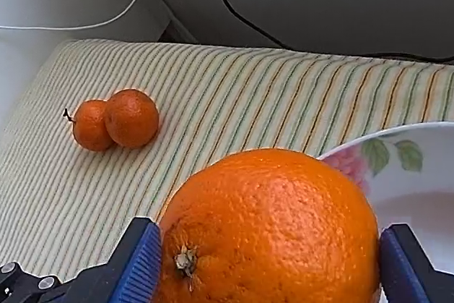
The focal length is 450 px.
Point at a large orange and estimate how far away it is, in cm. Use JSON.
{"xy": [268, 236], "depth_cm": 10.5}
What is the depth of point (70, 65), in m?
0.41
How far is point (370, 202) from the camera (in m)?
0.18
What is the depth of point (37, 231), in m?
0.31
